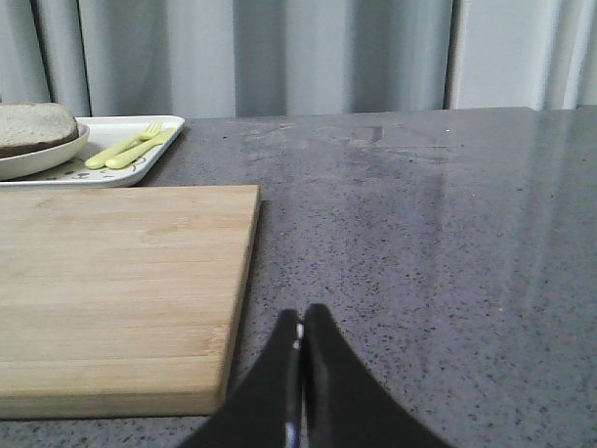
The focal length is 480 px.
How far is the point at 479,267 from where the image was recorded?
1.057 feet

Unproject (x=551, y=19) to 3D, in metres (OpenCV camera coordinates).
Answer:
(0.356, -0.288, 0.675)

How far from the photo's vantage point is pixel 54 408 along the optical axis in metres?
0.21

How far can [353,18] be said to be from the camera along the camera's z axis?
71.1 cm

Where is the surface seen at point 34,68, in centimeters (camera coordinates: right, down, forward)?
(-39.1, -23.0, 71.4)

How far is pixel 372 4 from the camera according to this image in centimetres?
71.3

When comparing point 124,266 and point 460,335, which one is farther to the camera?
point 124,266

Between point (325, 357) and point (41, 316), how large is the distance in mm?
221

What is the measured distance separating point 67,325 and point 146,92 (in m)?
0.60

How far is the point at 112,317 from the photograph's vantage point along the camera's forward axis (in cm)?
25.5

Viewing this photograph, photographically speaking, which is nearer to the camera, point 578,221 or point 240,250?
point 240,250

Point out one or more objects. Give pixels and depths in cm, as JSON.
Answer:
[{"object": "cutting board", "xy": [106, 283], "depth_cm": 28.4}]

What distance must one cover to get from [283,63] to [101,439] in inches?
25.44

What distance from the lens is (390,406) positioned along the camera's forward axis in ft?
0.24

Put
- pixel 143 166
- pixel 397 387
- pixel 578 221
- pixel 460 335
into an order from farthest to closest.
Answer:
pixel 143 166 > pixel 578 221 > pixel 460 335 > pixel 397 387

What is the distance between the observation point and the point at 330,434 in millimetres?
66

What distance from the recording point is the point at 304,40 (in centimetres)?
73.3

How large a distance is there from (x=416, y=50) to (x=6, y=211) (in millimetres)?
598
